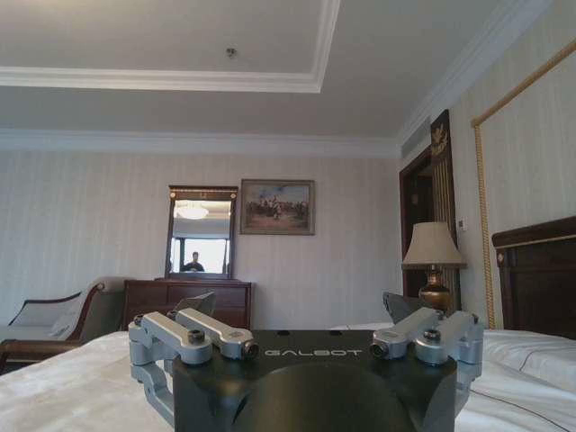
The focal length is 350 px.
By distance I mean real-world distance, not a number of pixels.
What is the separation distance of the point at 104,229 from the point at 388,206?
10.045 feet

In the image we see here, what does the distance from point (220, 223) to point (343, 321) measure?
1.633 m

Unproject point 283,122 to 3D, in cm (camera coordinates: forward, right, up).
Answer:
(358.8, -0.7, 98.1)

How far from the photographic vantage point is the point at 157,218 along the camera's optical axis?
12.402 feet

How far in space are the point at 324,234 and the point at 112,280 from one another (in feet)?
6.846

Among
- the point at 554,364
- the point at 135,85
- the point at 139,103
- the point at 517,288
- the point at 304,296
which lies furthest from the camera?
the point at 304,296

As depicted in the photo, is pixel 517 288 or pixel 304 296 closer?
pixel 517 288

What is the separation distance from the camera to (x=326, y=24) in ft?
7.708

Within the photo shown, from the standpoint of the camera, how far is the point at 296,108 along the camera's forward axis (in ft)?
10.803

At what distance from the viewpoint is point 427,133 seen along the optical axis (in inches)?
125.66

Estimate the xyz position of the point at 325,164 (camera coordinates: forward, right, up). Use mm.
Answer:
(3923, 462, 611)

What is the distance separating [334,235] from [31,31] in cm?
305.4

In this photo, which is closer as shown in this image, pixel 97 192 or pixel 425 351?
pixel 425 351

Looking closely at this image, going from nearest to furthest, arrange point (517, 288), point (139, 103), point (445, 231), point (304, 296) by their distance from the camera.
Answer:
point (517, 288), point (445, 231), point (139, 103), point (304, 296)

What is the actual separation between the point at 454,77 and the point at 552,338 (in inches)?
78.77

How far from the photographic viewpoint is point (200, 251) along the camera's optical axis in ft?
12.144

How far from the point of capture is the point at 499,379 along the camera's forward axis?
73.6 centimetres

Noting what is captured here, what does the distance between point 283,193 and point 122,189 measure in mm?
1746

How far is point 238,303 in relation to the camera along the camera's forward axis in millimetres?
3187

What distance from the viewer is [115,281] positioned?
308.3 cm

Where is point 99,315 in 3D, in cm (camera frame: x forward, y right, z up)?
(307.6, -161.7, -84.5)

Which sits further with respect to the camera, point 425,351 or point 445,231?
point 445,231

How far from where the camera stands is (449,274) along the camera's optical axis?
257.5 cm
